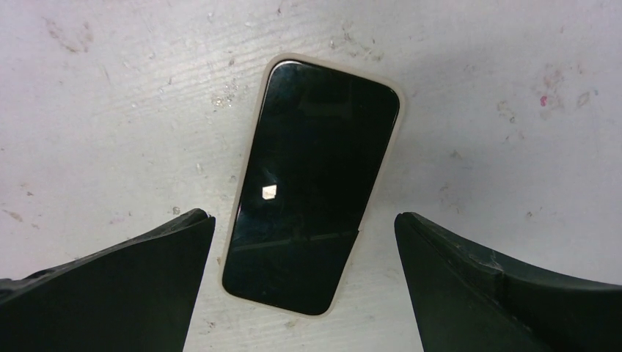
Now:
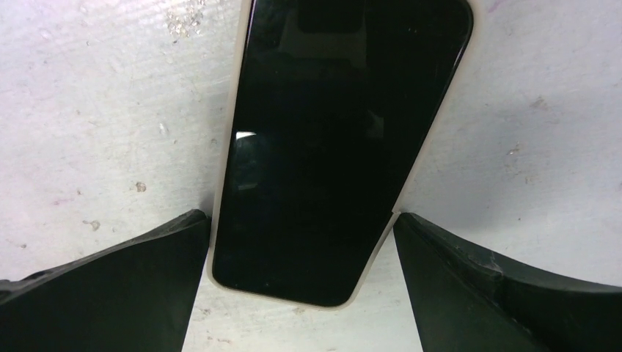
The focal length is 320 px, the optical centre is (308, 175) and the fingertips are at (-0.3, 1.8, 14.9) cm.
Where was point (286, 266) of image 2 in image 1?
[280, 276]
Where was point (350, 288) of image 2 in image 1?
[330, 298]
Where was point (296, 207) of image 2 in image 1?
[289, 226]
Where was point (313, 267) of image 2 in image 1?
[301, 277]
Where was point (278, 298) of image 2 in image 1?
[272, 307]
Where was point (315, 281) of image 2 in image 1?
[302, 291]
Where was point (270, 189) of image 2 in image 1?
[271, 212]
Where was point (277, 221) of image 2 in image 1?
[275, 237]
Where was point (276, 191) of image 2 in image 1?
[275, 213]
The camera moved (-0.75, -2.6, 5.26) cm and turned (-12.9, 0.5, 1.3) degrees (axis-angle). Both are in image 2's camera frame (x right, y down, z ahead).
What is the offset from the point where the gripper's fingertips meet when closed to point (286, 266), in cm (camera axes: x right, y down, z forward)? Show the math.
In image 1: (280, 276)
Lens distortion: small
Corrected for the turn = (280, 276) rotated by (12.9, -0.5, -1.3) degrees = (280, 201)
Parallax in y = 201 - 266 = -65 px
Pixels from centre = 201 - 175 = 26 px
Depth = (focal length · move down - pixels from centre · move ahead) / parallax = (320 · (-2.6) - 26 · 5.26) / (-65) = (-832 - 136.76) / (-65) = -968.76 / (-65) = 14.9 cm
Right of the camera = (x - centre x) · depth / focal length = (286 - 308) · 14.9 / 320 = -1.0 cm
Down from the camera = (y - centre y) · depth / focal length = (266 - 175) · 14.9 / 320 = 4.2 cm
From the fingertips = (right, down, depth) - fingertips = (-1.0, 4.2, 14.9) - (-0.3, 1.8, 14.9) = (-0.7, 2.4, 0.0) cm
Would closing now pinch that exact spot? maybe
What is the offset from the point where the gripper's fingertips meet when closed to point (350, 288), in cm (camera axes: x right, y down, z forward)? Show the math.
In image 1: (330, 298)
Lens distortion: small
Corrected for the turn = (330, 298) rotated by (12.9, -0.5, -1.3) degrees = (328, 220)
Parallax in y = 220 - 288 = -68 px
Pixels from centre = 220 - 175 = 45 px
Depth = (focal length · move down - pixels from centre · move ahead) / parallax = (320 · (-2.6) - 45 · 5.26) / (-68) = (-832 - 236.7) / (-68) = -1068.7 / (-68) = 15.7 cm
Right of the camera = (x - centre x) · depth / focal length = (350 - 308) · 15.7 / 320 = 2.1 cm
Down from the camera = (y - centre y) · depth / focal length = (288 - 175) · 15.7 / 320 = 5.5 cm
From the fingertips = (right, down, depth) - fingertips = (2.1, 5.5, 15.7) - (-0.3, 1.8, 14.9) = (2.4, 3.7, 0.8) cm
Would closing now pinch that exact spot? no
